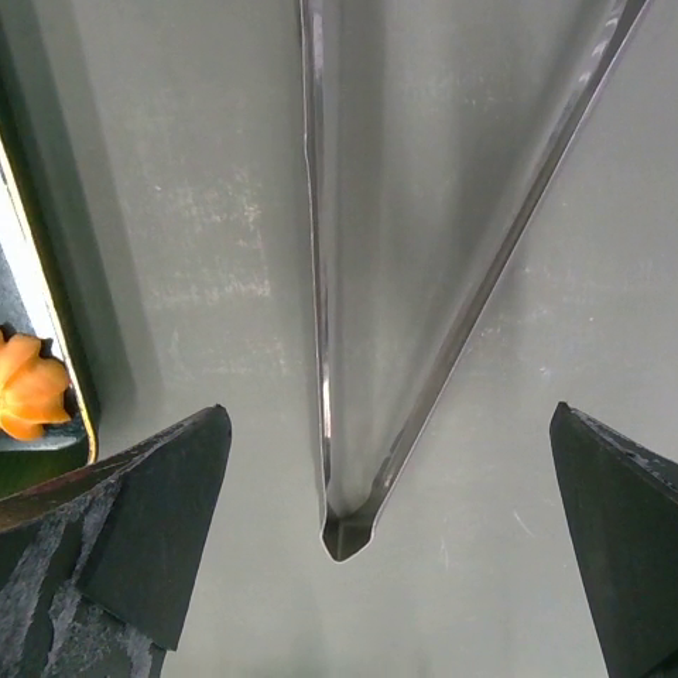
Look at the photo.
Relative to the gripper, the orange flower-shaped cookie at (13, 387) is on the left.
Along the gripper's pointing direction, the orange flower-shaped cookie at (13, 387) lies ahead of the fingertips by 32mm.
